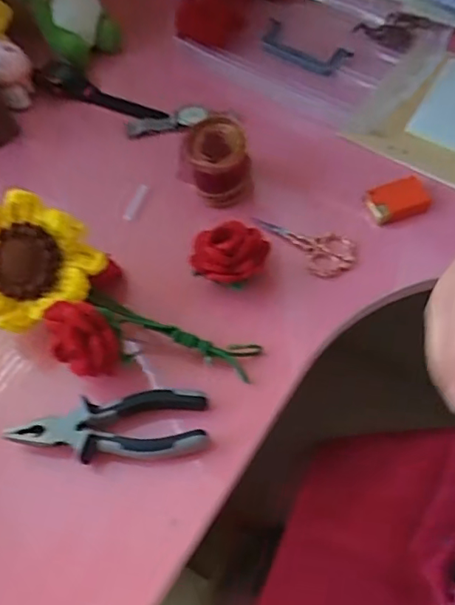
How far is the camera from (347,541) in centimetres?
57.8

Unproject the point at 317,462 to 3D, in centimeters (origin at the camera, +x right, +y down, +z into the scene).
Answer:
(11.0, 19.9, 62.2)

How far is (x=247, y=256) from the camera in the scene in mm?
493

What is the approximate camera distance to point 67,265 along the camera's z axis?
1.597 ft

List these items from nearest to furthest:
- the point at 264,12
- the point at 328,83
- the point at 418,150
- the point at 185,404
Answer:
1. the point at 185,404
2. the point at 418,150
3. the point at 328,83
4. the point at 264,12

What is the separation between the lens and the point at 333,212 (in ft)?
3.018

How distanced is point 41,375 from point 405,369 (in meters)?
0.484

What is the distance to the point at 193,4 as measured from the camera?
0.704 metres

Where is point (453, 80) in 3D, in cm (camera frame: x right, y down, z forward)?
(25.1, -23.3, 61.9)

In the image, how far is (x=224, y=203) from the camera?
1.858ft

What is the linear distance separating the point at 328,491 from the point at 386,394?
200mm

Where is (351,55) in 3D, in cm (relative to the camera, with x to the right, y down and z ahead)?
(14.9, -26.9, 67.2)

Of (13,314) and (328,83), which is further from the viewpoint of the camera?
(328,83)

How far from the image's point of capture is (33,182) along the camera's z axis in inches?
27.64

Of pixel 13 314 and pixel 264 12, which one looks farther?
pixel 264 12

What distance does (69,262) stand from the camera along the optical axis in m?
0.487

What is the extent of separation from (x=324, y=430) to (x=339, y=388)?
0.066 meters

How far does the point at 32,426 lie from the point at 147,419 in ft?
0.284

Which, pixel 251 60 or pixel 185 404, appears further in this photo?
pixel 251 60

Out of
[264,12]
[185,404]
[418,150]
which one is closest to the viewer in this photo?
[185,404]

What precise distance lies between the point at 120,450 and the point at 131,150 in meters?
0.359

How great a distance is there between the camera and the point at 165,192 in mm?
641

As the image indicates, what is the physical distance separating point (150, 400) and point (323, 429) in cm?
37.6
